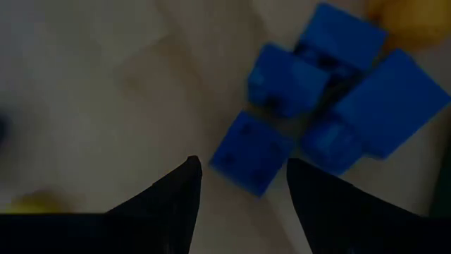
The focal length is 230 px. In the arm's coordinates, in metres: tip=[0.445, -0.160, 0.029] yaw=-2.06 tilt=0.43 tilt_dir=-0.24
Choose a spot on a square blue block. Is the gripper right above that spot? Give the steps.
Square blue block: at (398, 98)
Spot straight below the gripper: (248, 168)
Gap right in the picture ~ 0.063 m
Gap up in the picture ~ 0.030 m
Picture right, in the arm's axes = (cos(yaw), sin(yaw)) = (cos(-2.06), sin(-2.06)) = (-0.470, -0.883)
Picture up, in the arm's axes = (-sin(yaw), cos(yaw)) = (0.883, -0.470)
Move = gap right * picture right + gap up * picture up = 0.063 * (-0.470, -0.883) + 0.030 * (0.883, -0.470) = (-0.003, -0.070) m
New position = tip + move = (0.445, -0.160) + (-0.003, -0.070) = (0.442, -0.230) m
Distance to move = sqrt((-0.003)**2 + (-0.070)**2) = 0.070 m
Lined up (within 0.02 m)? 0.070 >= 0.02, so no
